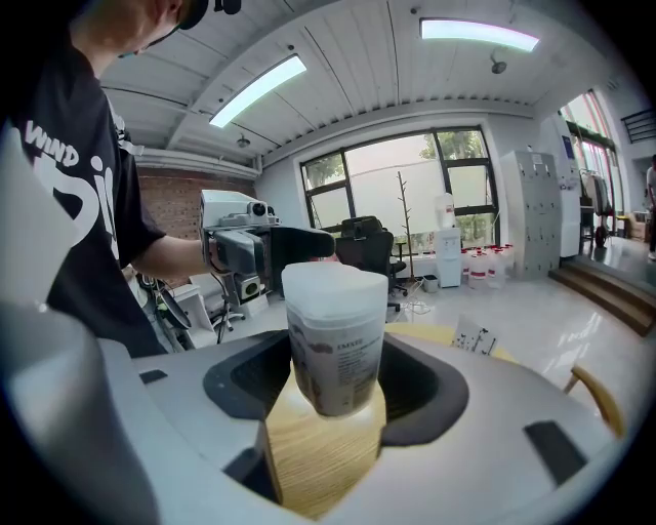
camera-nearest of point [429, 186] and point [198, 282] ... point [198, 282]
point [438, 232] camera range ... 1.85 meters
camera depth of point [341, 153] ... 2.63 meters
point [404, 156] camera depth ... 2.31 meters
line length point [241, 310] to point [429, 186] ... 3.75 meters
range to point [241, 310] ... 2.17 meters
